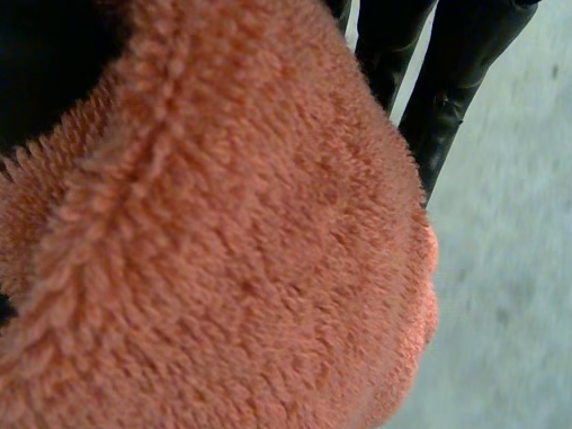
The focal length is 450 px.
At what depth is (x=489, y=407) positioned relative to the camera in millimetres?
430

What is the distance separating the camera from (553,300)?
0.44 m

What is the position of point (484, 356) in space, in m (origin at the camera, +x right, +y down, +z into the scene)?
(0.192, 0.138, 0.439)

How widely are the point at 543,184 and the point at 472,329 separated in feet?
0.53

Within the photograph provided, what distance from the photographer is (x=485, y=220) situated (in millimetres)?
462

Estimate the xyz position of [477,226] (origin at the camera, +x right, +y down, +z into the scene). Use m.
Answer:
(0.193, 0.013, 0.462)

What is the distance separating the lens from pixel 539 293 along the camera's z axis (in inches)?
17.39

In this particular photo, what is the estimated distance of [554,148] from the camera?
0.46 m

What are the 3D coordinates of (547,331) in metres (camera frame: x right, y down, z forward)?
(0.248, 0.112, 0.435)

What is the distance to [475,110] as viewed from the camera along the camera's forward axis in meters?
0.48

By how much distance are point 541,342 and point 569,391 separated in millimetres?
47

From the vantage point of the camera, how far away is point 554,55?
48.1cm

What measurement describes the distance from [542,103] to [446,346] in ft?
0.87

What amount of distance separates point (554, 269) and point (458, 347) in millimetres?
118

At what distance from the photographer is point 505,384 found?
1.417 feet

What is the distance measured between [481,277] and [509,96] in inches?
7.55

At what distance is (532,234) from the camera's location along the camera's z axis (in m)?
0.45

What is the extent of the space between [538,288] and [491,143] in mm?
152
